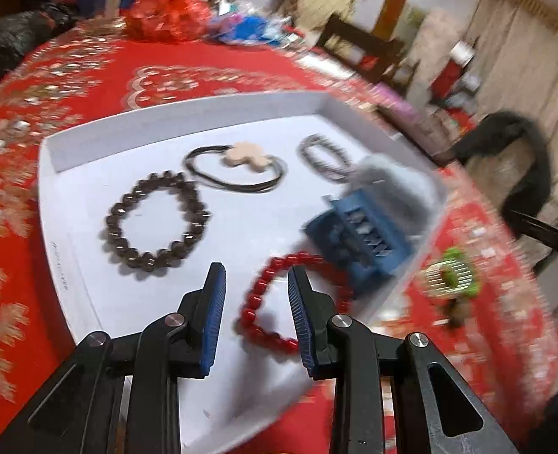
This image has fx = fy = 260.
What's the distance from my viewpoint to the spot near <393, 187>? It's roughly 176 mm from the lens.
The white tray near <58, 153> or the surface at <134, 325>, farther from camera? The white tray near <58, 153>, by depth.
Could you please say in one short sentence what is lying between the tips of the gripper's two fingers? It is a bracelet made of beads.
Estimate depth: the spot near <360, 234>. Approximately 143 mm.
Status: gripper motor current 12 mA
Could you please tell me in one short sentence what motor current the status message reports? The reported gripper motor current is 12 mA.
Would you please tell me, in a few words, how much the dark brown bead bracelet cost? Can't tell from the photo.
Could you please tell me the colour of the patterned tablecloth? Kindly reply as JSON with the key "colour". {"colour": "red"}
